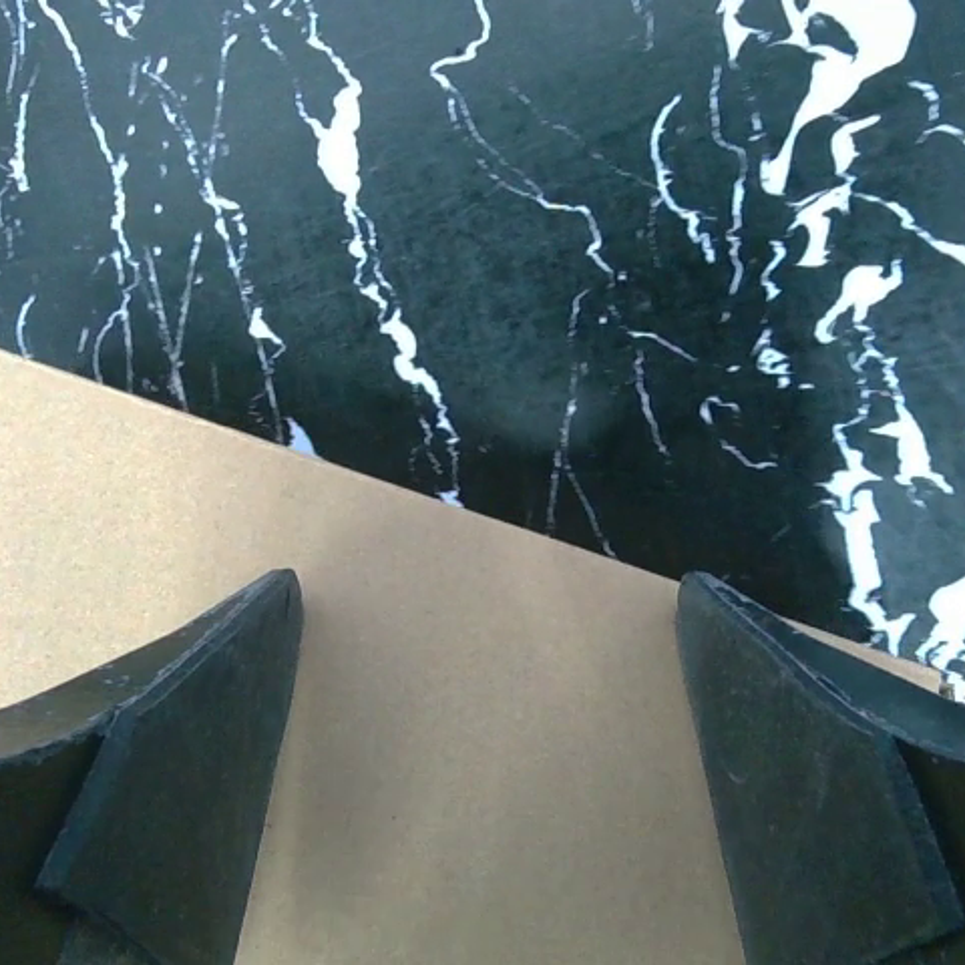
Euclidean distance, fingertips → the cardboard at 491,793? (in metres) around 0.036 m
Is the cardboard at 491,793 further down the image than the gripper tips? yes
